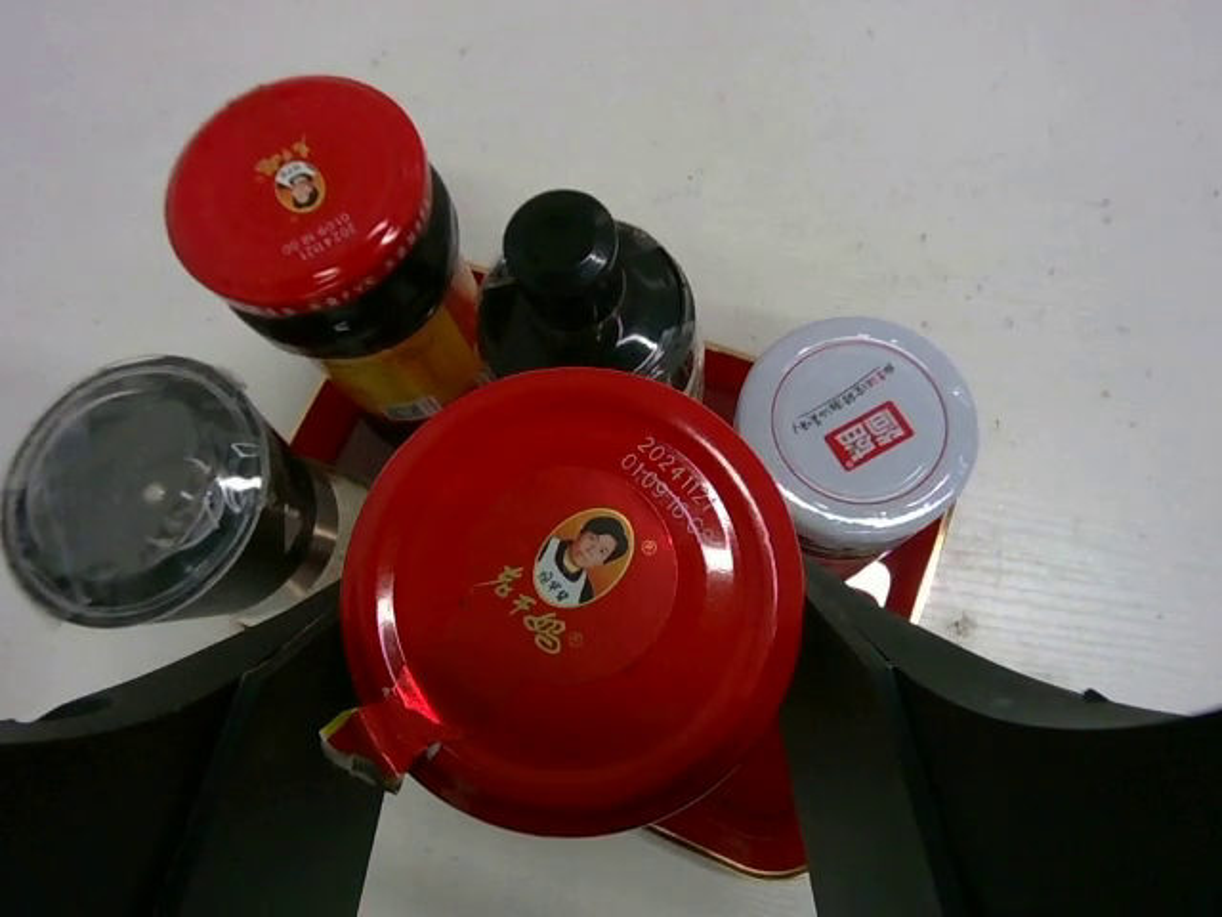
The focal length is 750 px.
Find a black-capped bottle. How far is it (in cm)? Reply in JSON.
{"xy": [564, 239], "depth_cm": 15.7}
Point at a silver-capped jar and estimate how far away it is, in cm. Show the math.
Location: (856, 428)
Endpoints: (809, 325), (918, 531)
Size in the image = √((918 - 809)² + (531 - 325)²) = 233 px
Actual size ≈ 6.0 cm
Distance from the camera = focal length · actual size / size in the image = 750 · 6.0 / 233 = 19.3 cm
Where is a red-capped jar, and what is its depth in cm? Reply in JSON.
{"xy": [573, 554], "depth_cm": 10.4}
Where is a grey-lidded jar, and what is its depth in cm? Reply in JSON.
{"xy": [142, 488], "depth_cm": 16.3}
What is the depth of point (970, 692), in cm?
7.3
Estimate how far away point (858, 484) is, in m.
0.187
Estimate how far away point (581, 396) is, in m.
0.112
